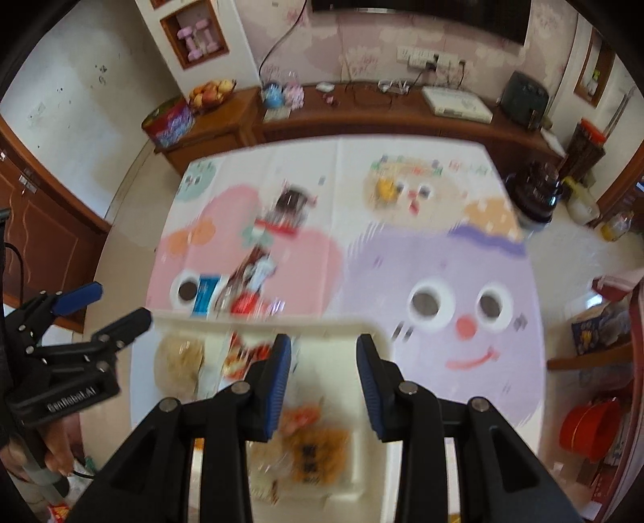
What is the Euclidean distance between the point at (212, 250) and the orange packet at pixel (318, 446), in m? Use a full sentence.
The estimated distance from the orange packet at pixel (318, 446) to the point at (212, 250) is 0.318 m.

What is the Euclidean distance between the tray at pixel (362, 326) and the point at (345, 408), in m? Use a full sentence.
The estimated distance from the point at (345, 408) to the tray at pixel (362, 326) is 0.109 m.

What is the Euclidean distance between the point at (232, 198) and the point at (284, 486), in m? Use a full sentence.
The estimated distance from the point at (284, 486) to the point at (232, 198) is 0.441 m.

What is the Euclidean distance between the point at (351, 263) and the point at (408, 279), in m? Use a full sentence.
The estimated distance from the point at (408, 279) to the point at (351, 263) is 0.079 m.

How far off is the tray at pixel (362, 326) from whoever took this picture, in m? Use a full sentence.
The tray at pixel (362, 326) is at a depth of 0.238 m.

